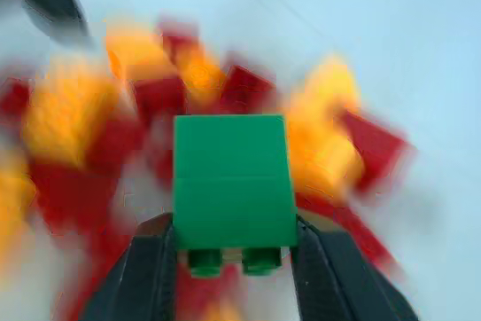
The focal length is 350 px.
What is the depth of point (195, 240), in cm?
8.6
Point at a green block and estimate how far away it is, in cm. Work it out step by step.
Location: (232, 183)
Endpoints: (173, 195), (294, 195)
Apparent size = 294 - 173 = 121 px
Actual size: about 3.1 cm
Depth = focal length * actual size / apparent size = 350 * 3.1 / 121 = 9.0 cm
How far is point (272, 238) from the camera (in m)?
0.086
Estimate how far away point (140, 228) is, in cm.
8.7
